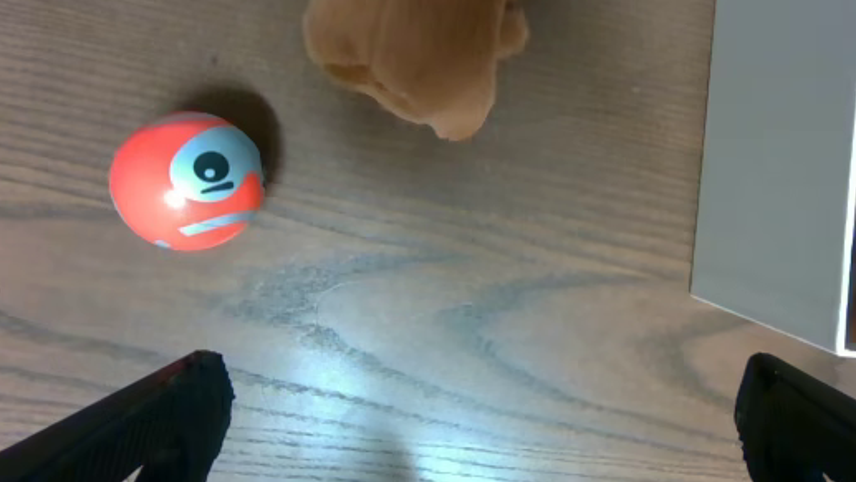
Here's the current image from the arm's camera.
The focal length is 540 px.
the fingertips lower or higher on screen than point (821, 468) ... Higher
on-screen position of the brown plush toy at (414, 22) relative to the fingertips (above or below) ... Above
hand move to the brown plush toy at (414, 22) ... Left by 2.3 centimetres; up by 4.0 centimetres; forward by 13.7 centimetres
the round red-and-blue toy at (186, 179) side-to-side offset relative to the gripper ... Left by 11.2 centimetres
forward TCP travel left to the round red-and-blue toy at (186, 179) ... 11.6 centimetres
